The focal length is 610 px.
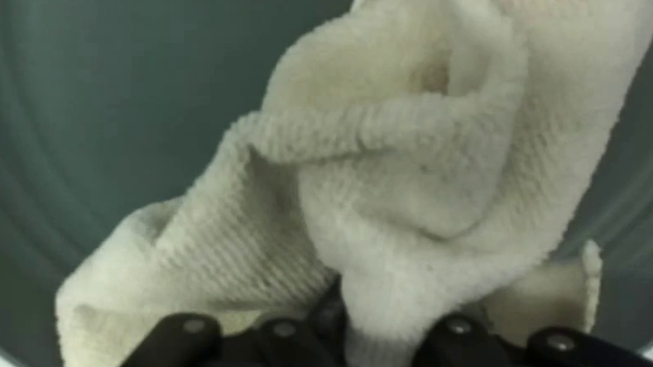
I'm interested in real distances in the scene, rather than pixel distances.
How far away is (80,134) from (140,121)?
0.67 inches

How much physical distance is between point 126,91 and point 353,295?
0.276 feet

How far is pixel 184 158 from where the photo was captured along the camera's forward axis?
0.175m

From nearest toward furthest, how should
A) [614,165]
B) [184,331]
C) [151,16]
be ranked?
[184,331] → [151,16] → [614,165]

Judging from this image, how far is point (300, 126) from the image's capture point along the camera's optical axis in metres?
0.129

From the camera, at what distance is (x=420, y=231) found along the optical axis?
0.435 feet

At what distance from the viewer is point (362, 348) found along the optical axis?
121 mm

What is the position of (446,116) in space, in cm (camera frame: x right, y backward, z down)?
(2.3, -12.6, -1.3)

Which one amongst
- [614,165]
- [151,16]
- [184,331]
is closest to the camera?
[184,331]

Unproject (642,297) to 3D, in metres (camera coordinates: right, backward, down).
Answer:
(0.097, -0.200, 0.036)

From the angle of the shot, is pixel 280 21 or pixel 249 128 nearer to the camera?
pixel 249 128

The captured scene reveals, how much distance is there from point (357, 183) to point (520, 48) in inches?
1.64

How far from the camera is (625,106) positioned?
0.198 metres

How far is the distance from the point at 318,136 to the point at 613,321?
0.127m

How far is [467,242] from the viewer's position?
133mm

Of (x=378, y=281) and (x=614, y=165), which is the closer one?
(x=378, y=281)

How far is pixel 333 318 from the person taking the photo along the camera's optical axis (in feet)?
0.430

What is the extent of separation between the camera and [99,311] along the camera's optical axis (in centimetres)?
14.1

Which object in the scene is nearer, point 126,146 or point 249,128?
point 249,128

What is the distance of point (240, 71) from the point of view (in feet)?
0.548

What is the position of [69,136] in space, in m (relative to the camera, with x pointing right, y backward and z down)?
(-0.072, -0.164, -0.013)

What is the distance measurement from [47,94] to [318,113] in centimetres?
7.9
